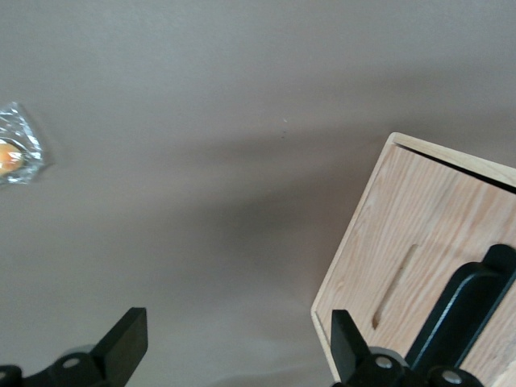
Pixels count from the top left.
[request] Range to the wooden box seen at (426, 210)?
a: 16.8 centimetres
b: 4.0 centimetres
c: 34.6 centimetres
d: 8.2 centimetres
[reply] c
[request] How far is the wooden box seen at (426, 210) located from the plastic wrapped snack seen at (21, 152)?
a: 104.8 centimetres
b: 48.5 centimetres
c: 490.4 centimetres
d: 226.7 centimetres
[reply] b
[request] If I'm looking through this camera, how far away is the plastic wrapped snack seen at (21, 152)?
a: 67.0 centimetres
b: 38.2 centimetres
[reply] b
